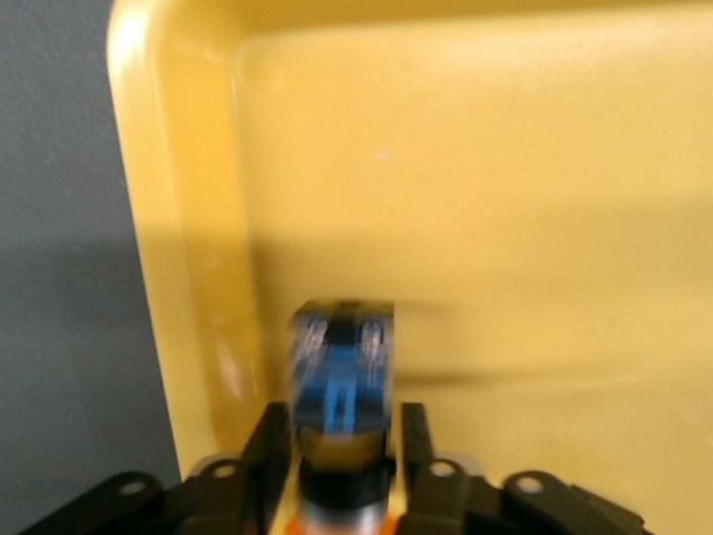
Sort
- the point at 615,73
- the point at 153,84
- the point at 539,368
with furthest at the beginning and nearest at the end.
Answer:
the point at 539,368 > the point at 615,73 > the point at 153,84

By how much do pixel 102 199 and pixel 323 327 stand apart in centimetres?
9.7

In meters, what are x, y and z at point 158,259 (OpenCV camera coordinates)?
(-0.056, -0.002, 0.142)

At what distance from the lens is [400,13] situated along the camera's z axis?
14.9 cm

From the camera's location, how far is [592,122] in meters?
0.16

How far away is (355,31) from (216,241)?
0.257ft

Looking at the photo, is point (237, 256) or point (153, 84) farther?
point (237, 256)

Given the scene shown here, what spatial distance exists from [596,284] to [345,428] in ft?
0.33

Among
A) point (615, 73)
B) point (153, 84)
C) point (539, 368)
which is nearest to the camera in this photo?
point (153, 84)

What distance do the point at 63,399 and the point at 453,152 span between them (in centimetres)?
17.6

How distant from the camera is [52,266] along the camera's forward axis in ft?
0.60

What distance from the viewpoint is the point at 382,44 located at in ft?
0.51

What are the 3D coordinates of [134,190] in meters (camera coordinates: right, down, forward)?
(-0.061, -0.021, 0.136)

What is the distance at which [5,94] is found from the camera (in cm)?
16.9

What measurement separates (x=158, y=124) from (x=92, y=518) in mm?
96

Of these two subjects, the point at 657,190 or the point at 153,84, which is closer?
the point at 153,84

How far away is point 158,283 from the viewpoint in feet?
0.47

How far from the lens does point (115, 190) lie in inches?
6.90

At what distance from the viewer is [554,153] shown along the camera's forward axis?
0.524 ft

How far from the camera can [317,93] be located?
159mm

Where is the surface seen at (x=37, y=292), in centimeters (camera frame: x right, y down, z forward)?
(-11.9, 0.9, 18.7)

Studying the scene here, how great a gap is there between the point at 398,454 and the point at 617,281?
0.10 m
